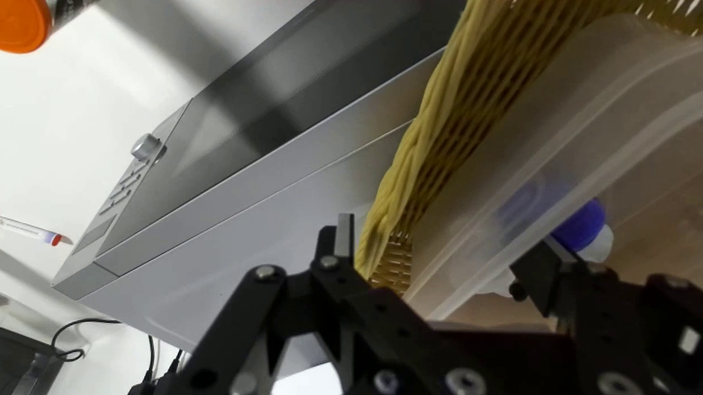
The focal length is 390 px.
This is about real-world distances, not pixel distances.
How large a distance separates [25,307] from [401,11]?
107.5cm

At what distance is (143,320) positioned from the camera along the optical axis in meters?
0.353

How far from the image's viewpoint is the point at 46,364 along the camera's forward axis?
100.7 centimetres

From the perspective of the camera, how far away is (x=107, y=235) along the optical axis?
1.020ft

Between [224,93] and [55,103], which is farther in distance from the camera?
[55,103]

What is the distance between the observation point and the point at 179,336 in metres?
0.373

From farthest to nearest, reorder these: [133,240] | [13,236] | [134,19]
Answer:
[13,236]
[134,19]
[133,240]

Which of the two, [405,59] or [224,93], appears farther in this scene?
[224,93]

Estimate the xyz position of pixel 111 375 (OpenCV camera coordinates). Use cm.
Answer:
(-52.7, 39.2, 84.3)

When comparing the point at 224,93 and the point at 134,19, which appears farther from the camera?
the point at 134,19

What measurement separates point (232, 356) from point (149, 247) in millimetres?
225

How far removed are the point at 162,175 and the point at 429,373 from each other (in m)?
0.309

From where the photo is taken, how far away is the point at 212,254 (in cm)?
27.8

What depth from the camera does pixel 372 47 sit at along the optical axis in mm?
217

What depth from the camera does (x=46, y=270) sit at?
764 mm

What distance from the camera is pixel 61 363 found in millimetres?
1029

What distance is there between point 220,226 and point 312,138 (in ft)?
0.320

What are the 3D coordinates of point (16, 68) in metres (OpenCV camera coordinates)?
(-0.399, -0.154, 0.457)

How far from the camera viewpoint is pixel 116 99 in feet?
1.577

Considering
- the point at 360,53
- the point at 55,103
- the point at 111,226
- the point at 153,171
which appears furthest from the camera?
the point at 55,103

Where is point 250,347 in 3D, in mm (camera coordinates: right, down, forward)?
(-23, 35, 89)

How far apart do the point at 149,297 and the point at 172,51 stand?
0.899 ft

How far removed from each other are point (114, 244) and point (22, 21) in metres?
0.182
